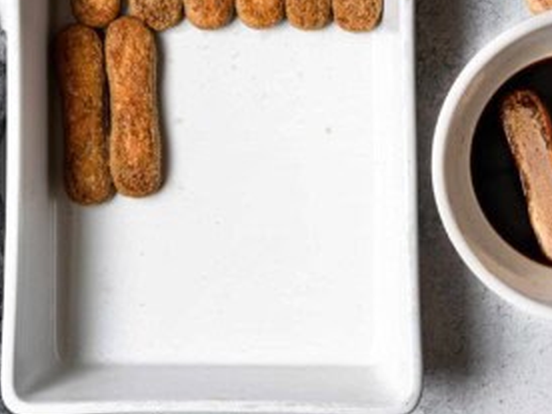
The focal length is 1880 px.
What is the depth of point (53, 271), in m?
1.100
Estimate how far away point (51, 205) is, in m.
1.096
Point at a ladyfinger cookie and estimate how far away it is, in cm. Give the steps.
Location: (133, 109)
Edges: (129, 17), (139, 197)
Apparent size = √((139 − 129)² + (197 − 17)²) = 180 px
True size ≈ 10.5 cm
Depth = focal length × true size / apparent size = 1880 × 10.5 / 180 = 109.7 cm
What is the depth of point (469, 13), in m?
1.117
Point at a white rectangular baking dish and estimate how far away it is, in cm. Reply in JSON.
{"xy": [237, 169], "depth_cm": 110.2}
